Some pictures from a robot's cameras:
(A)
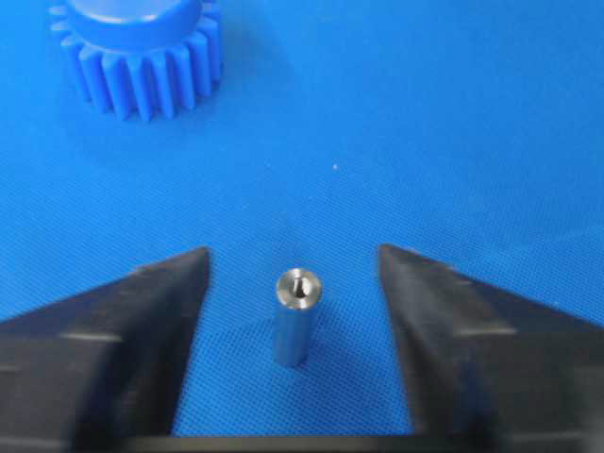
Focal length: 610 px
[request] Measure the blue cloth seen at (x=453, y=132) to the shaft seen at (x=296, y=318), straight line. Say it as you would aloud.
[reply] Thirteen centimetres.
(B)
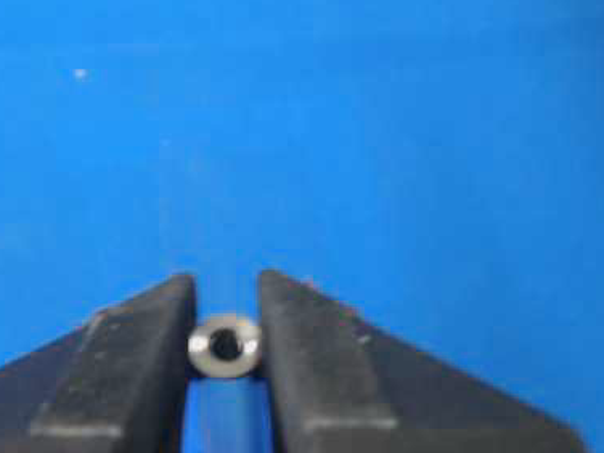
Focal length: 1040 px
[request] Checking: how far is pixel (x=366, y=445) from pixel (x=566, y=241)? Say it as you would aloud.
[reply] Twenty-one centimetres.
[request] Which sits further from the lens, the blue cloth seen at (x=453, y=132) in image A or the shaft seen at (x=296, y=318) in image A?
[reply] The blue cloth.
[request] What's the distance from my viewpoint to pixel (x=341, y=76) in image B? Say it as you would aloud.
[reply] Thirty-three centimetres.
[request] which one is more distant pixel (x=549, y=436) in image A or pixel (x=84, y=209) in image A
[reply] Pixel (x=84, y=209) in image A.
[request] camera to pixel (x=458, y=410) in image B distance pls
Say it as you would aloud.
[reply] Ten centimetres.
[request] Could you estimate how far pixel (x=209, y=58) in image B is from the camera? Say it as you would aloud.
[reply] Thirty-three centimetres.
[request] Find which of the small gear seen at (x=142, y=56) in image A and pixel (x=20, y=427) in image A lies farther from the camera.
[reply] The small gear seen at (x=142, y=56) in image A.
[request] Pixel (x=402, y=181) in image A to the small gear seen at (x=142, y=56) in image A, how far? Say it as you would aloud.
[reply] Eleven centimetres.
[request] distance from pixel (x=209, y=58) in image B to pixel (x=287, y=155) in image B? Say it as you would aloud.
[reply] Five centimetres.
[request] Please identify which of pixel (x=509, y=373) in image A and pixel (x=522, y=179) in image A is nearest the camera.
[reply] Pixel (x=509, y=373) in image A.
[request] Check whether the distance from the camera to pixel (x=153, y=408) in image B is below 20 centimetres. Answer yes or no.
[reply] Yes.
